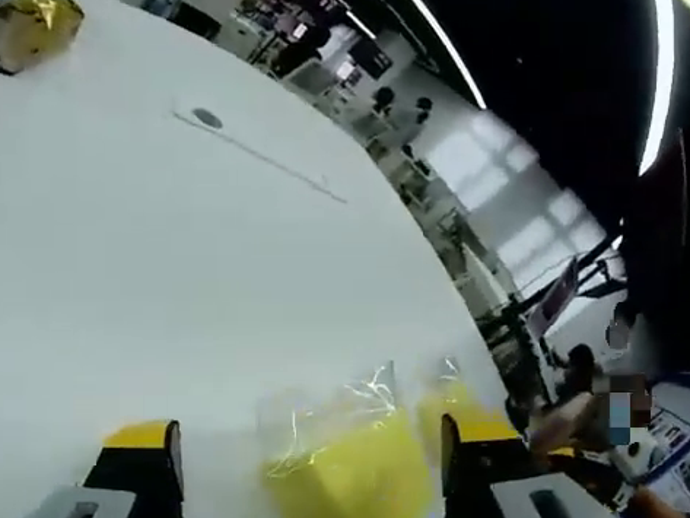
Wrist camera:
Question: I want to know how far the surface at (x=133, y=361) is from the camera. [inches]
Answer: 4.4

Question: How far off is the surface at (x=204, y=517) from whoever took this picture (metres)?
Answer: 0.087

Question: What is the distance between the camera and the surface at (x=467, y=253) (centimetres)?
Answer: 216.9

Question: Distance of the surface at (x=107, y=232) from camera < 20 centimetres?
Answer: Yep.

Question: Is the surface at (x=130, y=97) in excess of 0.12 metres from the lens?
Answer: Yep.

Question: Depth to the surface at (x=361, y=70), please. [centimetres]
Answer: 322.6

